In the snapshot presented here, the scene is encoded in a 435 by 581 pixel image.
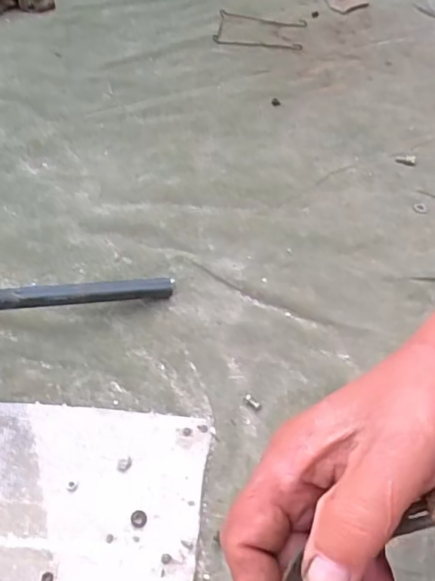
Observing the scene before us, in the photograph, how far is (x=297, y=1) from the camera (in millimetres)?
1201

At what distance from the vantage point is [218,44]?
110.0cm

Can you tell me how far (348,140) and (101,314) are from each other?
49.5 centimetres

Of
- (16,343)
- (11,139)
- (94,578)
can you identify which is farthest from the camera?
(11,139)

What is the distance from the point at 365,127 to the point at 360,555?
873 mm

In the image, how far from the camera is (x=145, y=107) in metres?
0.994

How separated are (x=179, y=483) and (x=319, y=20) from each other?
3.203 ft

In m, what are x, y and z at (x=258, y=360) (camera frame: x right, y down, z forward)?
(0.050, 0.084, 0.677)

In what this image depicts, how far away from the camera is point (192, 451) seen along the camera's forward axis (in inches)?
23.79

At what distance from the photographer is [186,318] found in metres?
0.721

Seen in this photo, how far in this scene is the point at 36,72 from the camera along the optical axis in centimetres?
105.6

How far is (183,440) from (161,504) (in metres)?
0.070

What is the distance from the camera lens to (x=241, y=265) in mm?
743

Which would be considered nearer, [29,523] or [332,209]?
[29,523]

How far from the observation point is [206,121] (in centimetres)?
93.8

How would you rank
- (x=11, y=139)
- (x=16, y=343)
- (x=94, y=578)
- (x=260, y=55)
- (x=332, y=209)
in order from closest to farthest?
(x=94, y=578), (x=16, y=343), (x=332, y=209), (x=11, y=139), (x=260, y=55)

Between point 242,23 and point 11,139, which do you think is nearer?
point 11,139

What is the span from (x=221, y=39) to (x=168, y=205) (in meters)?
0.459

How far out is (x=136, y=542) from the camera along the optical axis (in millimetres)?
548

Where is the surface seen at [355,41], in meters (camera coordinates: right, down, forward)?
(0.269, -0.483, 1.106)

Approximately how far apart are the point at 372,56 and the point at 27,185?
67.6 cm

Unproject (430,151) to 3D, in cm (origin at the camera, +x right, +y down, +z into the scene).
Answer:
(34.2, -22.2, 90.5)

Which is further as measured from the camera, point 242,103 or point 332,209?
point 242,103
